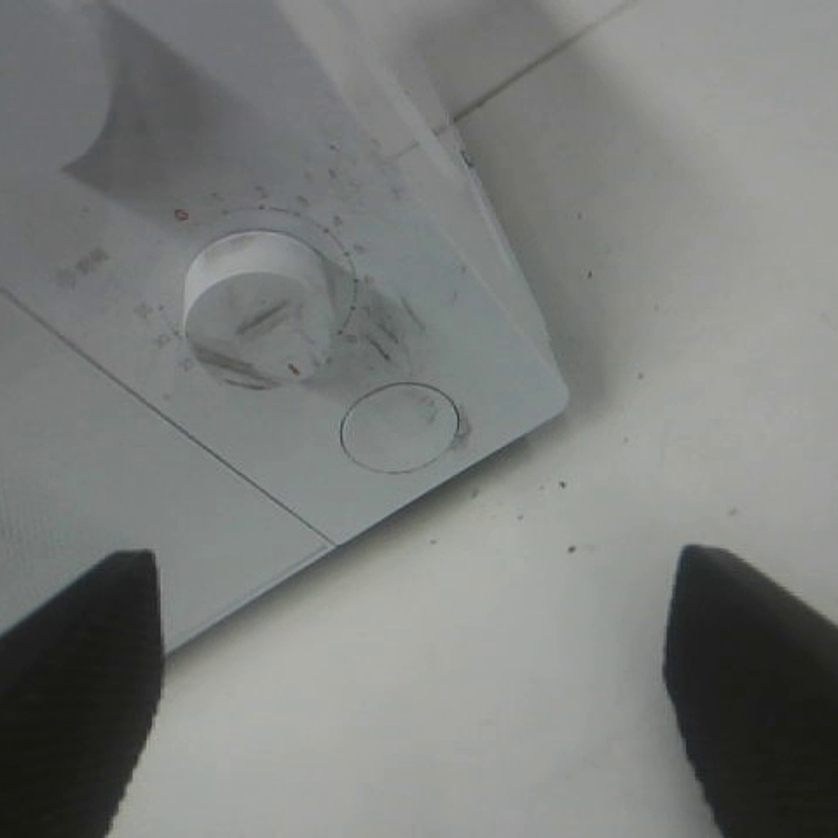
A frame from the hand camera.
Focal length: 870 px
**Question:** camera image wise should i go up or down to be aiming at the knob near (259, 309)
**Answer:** up

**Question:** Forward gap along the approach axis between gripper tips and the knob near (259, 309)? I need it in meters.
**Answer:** roughly 0.098 metres

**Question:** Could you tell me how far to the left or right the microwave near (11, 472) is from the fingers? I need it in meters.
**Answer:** left 0.110 metres

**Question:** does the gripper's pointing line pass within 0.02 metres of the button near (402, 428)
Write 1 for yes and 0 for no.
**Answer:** 0

